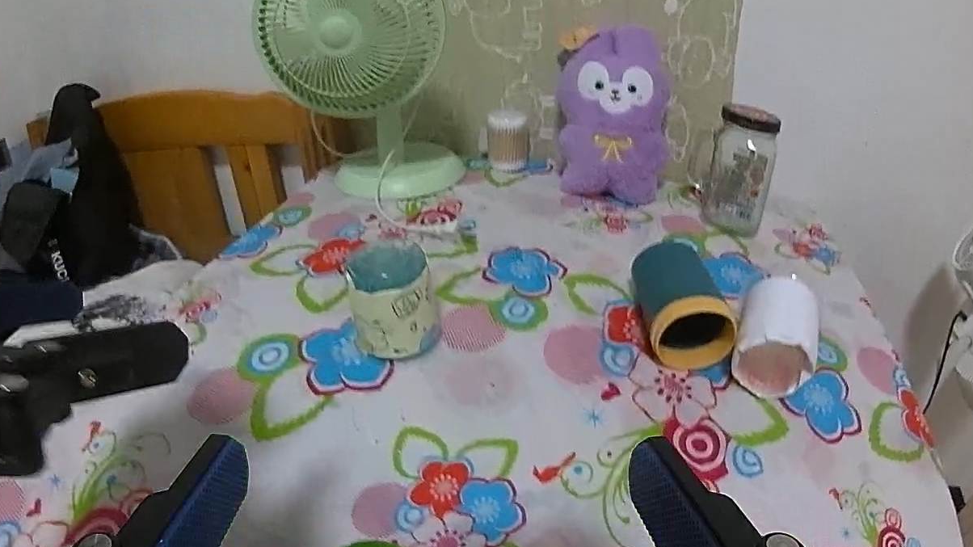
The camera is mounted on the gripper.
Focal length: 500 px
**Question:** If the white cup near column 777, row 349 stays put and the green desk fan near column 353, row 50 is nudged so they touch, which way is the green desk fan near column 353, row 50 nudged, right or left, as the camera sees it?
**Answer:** Right

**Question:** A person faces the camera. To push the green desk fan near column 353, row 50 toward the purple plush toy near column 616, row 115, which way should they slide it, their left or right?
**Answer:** Left

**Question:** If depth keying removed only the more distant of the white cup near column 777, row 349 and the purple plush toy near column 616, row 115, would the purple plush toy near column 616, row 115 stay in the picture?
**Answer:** No

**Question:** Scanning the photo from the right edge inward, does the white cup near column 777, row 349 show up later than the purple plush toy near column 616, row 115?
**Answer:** No

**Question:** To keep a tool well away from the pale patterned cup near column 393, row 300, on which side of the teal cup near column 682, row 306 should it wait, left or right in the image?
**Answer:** Right

